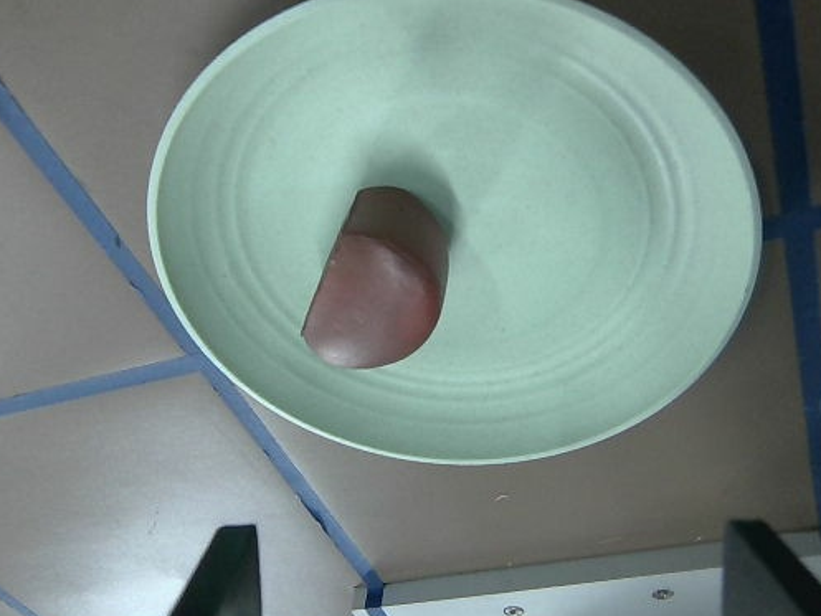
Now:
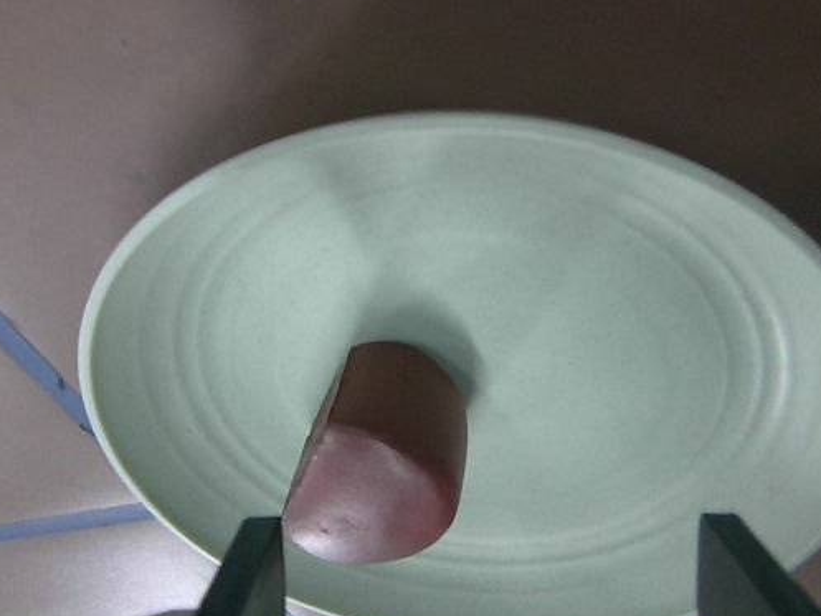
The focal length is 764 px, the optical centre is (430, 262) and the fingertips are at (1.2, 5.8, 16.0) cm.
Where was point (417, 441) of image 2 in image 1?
[410, 248]
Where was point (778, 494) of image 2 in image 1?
[690, 315]
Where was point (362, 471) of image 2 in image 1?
[368, 274]
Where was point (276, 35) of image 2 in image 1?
out of view
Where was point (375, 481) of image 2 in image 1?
[378, 282]
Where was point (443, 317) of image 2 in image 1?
[429, 167]
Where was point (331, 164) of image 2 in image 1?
[347, 30]
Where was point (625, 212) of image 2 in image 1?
[564, 72]
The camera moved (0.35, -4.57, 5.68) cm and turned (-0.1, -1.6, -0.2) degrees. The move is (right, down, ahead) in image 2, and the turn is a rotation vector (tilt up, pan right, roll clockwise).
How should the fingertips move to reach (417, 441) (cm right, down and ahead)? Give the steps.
In image 1: (410, 248)
Lens distortion: small
Corrected for the turn = (410, 248) rotated by (0.1, 1.6, 0.2) degrees = (431, 247)
Shift in y = 247 − 441 = -194 px
Pixels from centre = 247 − 262 = -15 px
Depth = (focal length × move down − pixels from centre × move ahead) / shift = (764 × (-4.57) − (-15) × 5.68) / (-194) = (-3491.48 − (-85.2)) / (-194) = -3406.28 / (-194) = 17.6 cm
Right of the camera = (x − centre x) × depth / focal length = (417 − 430) × 17.6 / 764 = -0.3 cm
Down from the camera = (y − centre y) × depth / focal length = (441 − 262) × 17.6 / 764 = 4.1 cm
From the fingertips = (right, down, depth) − fingertips = (-0.3, 4.1, 17.6) − (1.2, 5.8, 16.0) = (-1.5, -1.7, 1.6) cm
Between the fingers? no
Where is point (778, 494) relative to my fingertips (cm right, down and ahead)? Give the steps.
In image 1: (690, 315)
Lens distortion: small
Corrected for the turn = (690, 315) rotated by (0.1, 1.6, 0.2) degrees = (714, 315)
Shift in y = 315 − 494 = -179 px
Pixels from centre = 315 − 262 = 53 px
Depth = (focal length × move down − pixels from centre × move ahead) / shift = (764 × (-4.57) − 53 × 5.68) / (-179) = (-3491.48 − 301.04) / (-179) = -3792.52 / (-179) = 21.2 cm
Right of the camera = (x − centre x) × depth / focal length = (778 − 430) × 21.2 / 764 = 9.7 cm
Down from the camera = (y − centre y) × depth / focal length = (494 − 262) × 21.2 / 764 = 6.4 cm
From the fingertips = (right, down, depth) − fingertips = (9.7, 6.4, 21.2) − (1.2, 5.8, 16.0) = (8.5, 0.6, 5.2) cm
Between the fingers? no
